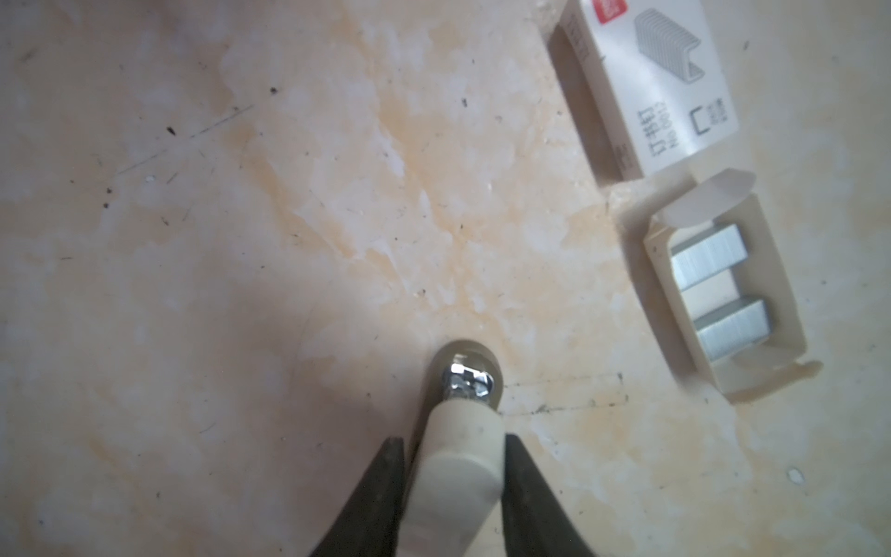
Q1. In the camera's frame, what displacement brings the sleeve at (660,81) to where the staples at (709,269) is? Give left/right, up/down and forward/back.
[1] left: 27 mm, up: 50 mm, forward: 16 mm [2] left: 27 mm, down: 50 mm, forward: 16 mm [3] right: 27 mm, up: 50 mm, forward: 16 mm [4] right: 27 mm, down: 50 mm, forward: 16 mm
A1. 4

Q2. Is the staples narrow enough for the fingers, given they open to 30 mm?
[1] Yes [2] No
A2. 1

